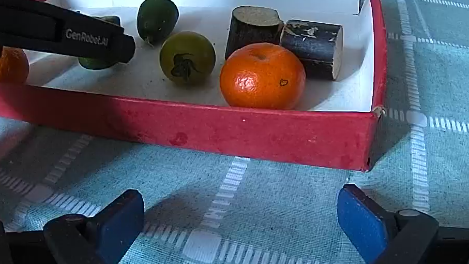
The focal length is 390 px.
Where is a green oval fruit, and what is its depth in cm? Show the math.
Location: (186, 56)
Opposite edges: (159, 57), (215, 57)
Apparent size = 215 - 159 = 56 px
Actual size ≈ 3.4 cm
Depth = focal length * actual size / apparent size = 390 * 3.4 / 56 = 23.7 cm
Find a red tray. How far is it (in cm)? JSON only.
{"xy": [327, 135], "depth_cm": 16.7}
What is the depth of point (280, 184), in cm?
17.7
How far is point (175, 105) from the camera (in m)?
0.174
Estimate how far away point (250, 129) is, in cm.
17.4
